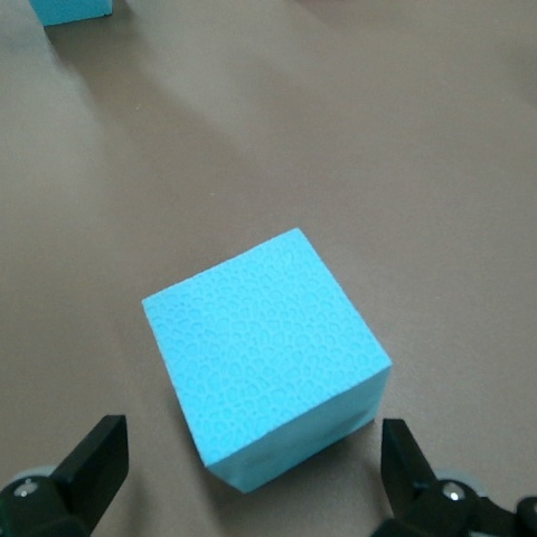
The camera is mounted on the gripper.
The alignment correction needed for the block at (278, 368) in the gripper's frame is one centimetre right and four centimetres up.
